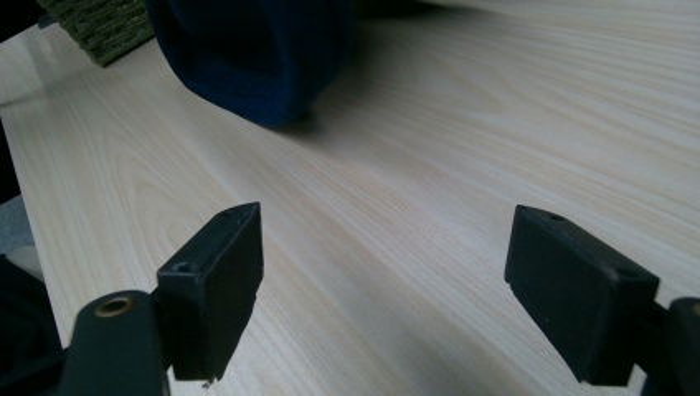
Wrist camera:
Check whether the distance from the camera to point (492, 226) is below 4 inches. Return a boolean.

false

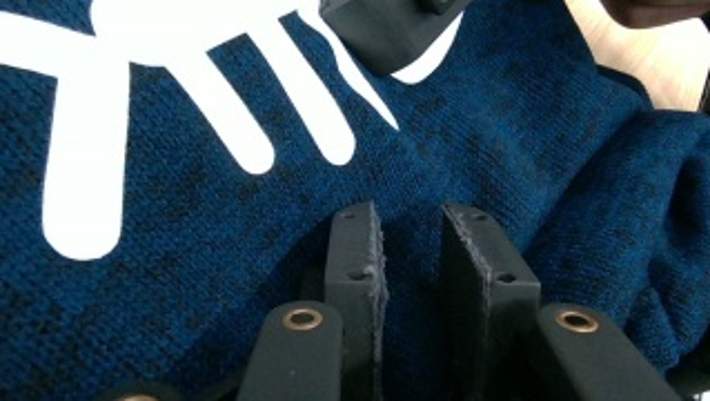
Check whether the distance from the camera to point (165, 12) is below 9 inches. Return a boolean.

true

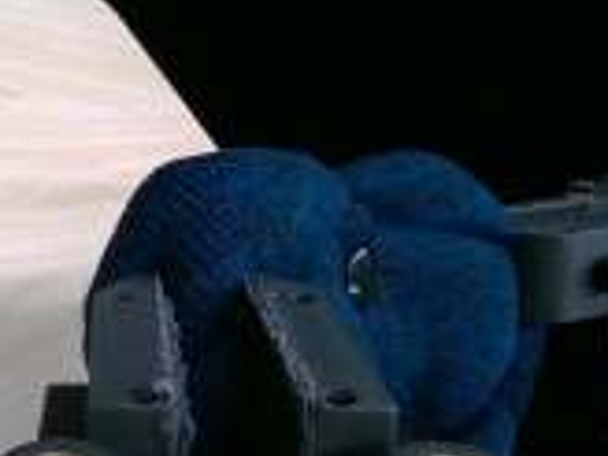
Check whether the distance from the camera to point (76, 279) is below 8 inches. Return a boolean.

false

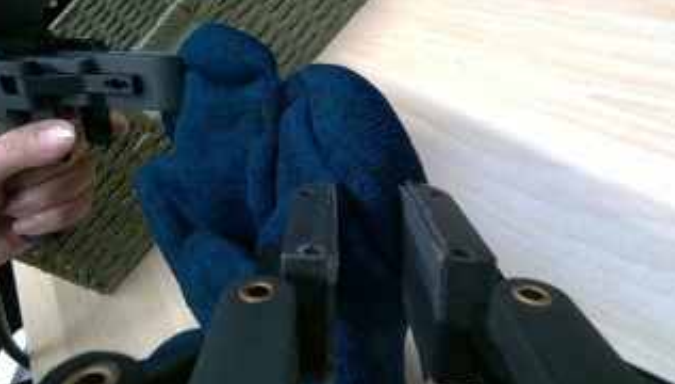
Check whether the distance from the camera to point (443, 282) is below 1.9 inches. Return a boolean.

false

